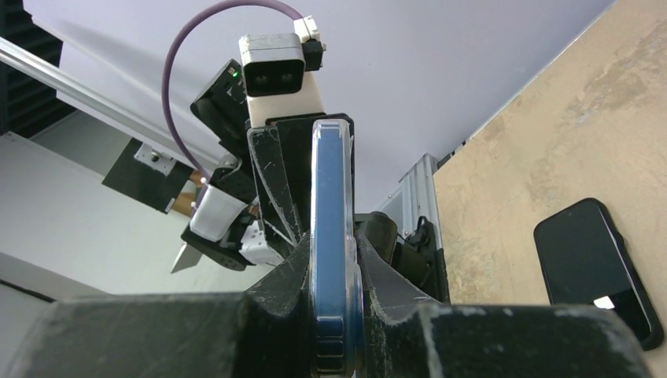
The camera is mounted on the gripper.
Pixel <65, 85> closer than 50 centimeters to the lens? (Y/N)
N
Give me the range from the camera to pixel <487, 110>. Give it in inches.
25.6 inches
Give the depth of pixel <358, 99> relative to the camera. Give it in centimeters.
70.2 centimeters
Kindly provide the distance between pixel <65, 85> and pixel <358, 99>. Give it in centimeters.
61.3 centimeters
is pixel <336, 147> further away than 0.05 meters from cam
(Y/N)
Y
